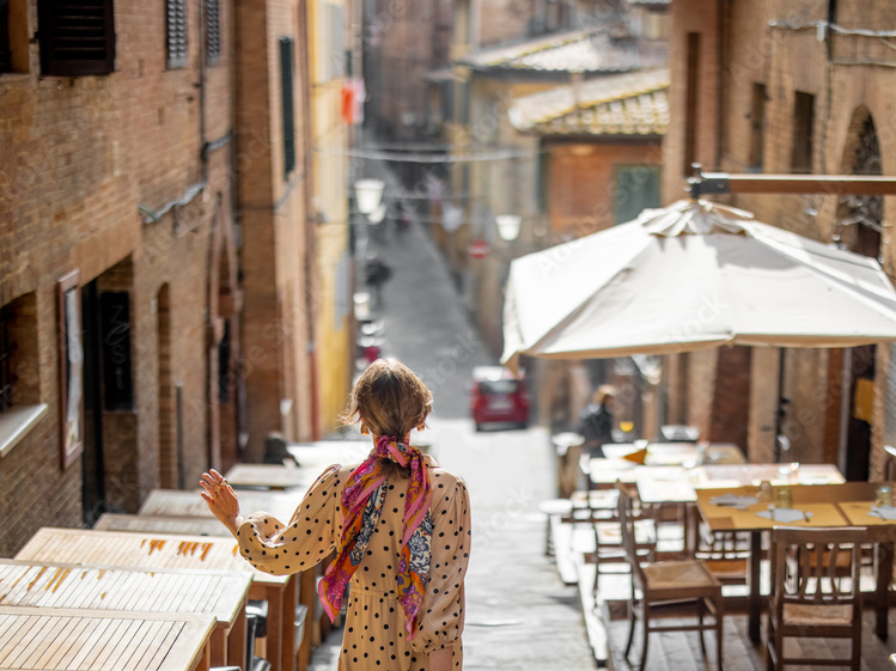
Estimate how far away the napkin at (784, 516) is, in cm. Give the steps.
Edges: (756, 515), (811, 516)
Real size ≈ 31.9 cm
Apparent size = √((811 − 756)² + (516 − 515)²) = 55 px
Focal length ≈ 2670 px
Distance from the camera = focal length × real size / apparent size = 2670 × 31.9 / 55 = 1548.6 cm
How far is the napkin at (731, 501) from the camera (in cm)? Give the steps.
Edges: (711, 497), (756, 503)
Real size ≈ 26.9 cm
Apparent size = √((756 − 711)² + (503 − 497)²) = 45 px
Distance from the camera = focal length × real size / apparent size = 2670 × 26.9 / 45 = 1596.1 cm
